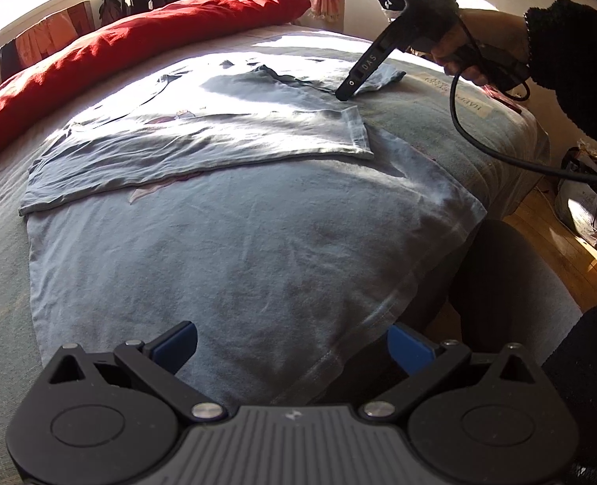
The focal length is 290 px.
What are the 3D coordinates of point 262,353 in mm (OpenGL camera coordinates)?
(-21, -64, -161)

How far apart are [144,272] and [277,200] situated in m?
0.11

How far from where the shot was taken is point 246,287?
7.14 inches

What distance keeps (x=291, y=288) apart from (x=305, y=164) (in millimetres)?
120

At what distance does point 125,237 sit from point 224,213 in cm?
8.3

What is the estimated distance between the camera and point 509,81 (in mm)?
203

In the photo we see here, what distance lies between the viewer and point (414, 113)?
1.106ft

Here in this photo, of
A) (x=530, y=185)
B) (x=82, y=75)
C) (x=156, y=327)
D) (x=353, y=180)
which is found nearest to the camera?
(x=156, y=327)

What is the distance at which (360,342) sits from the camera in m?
0.17

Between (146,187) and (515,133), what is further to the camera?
(515,133)

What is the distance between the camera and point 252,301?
0.579 feet

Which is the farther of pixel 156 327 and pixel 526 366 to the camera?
pixel 156 327

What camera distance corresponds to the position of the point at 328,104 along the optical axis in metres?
0.33

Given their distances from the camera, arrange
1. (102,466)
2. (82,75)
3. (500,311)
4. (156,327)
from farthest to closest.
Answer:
(82,75) > (500,311) > (156,327) > (102,466)

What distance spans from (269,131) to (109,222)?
0.18m

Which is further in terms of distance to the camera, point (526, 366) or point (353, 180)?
point (353, 180)

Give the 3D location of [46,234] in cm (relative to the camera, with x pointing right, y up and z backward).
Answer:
(-24.9, 1.1, -21.0)

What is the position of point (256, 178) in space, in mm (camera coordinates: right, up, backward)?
(-35, 54, -241)

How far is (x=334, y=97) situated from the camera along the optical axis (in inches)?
13.82

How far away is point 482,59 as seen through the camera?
0.20 metres

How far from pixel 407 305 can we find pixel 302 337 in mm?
83

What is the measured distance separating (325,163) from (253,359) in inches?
6.88

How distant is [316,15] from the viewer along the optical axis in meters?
1.75
